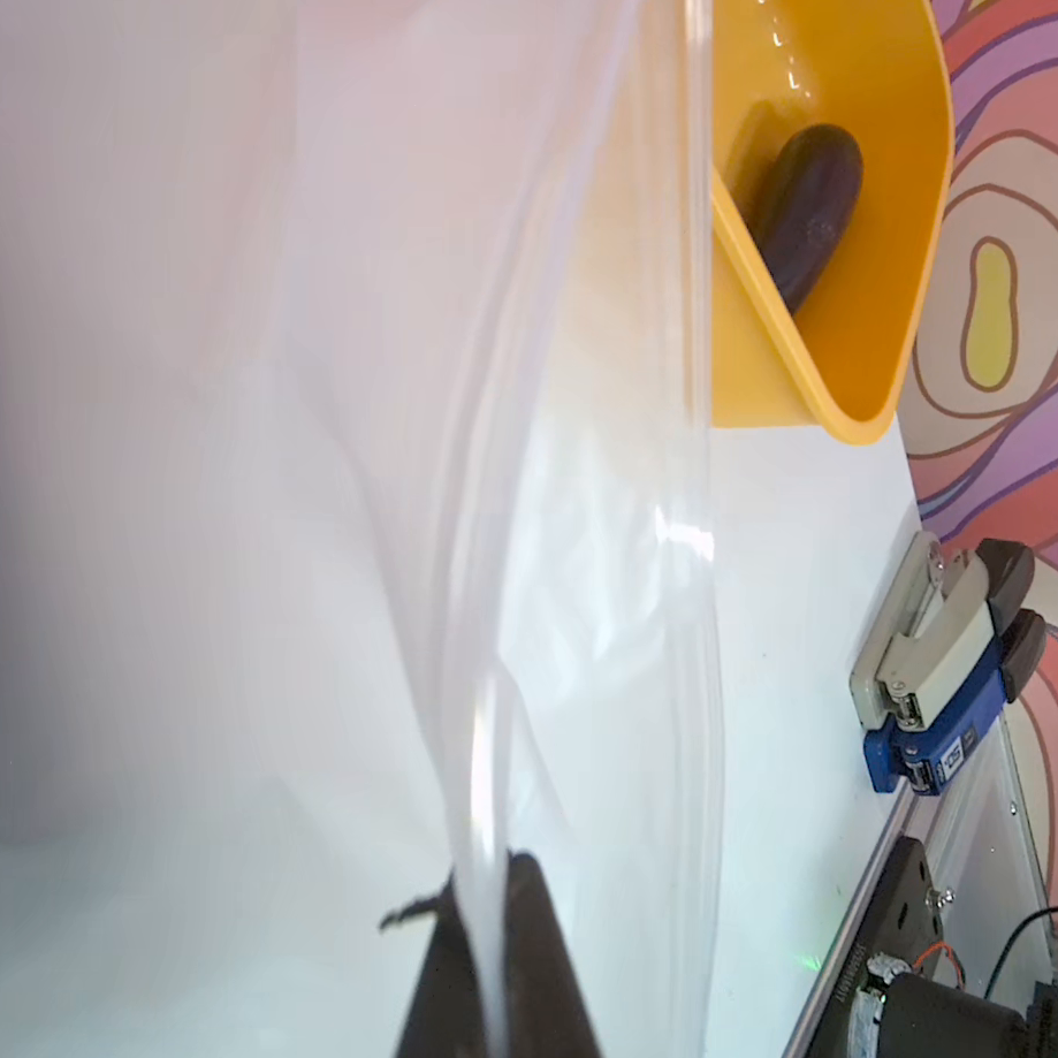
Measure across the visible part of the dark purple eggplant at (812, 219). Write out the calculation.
Real size ~ 4.0 cm
Endpoints: (758, 199), (844, 231)
Size in pixels = sqrt((844 - 758)**2 + (231 - 199)**2) = 92 px
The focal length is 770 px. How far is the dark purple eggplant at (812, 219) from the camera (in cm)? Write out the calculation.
Distance from the camera = focal length * real size / size in pixels = 770 * 4.0 / 92 = 33.5 cm
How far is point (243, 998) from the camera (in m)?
0.173
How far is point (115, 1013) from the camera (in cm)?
15.5
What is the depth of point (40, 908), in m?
0.148
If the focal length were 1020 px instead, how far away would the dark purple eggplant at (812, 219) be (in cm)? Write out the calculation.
Distance from the camera = focal length * real size / size in pixels = 1020 * 4.0 / 92 = 44.3 cm
